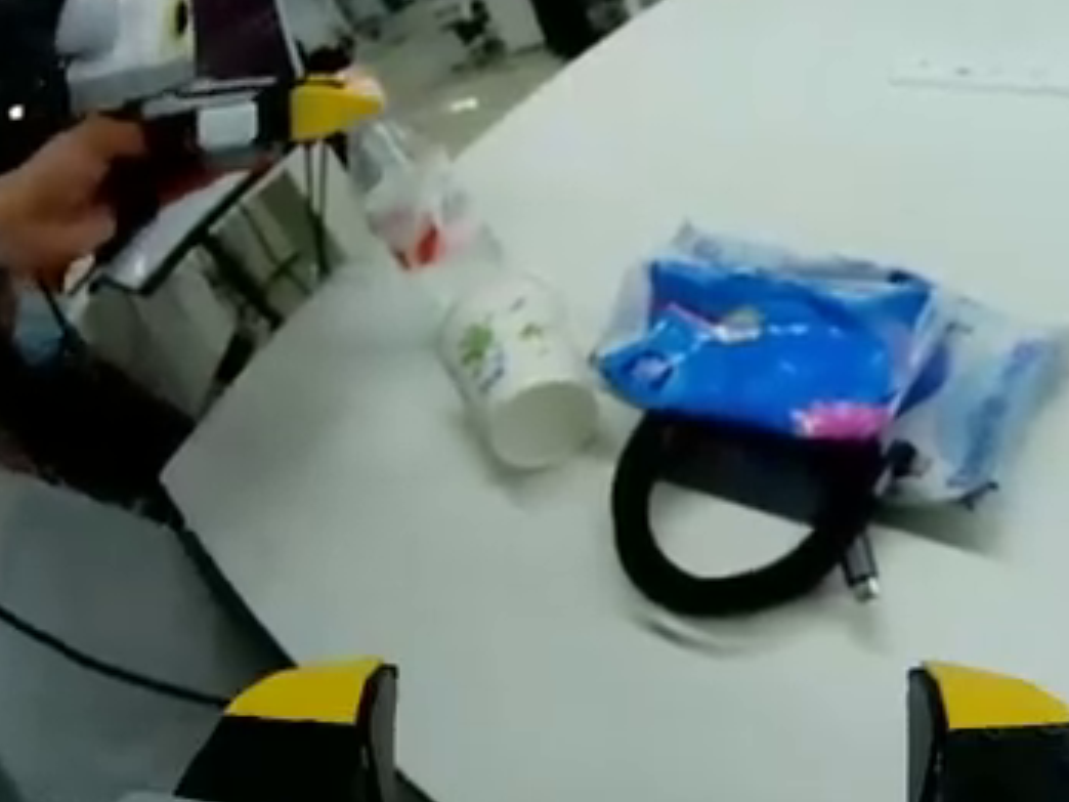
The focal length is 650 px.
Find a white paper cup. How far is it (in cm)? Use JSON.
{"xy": [520, 373], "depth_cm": 29.0}
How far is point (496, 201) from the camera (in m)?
0.58
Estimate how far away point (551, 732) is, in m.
0.22
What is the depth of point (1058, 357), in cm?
24.3
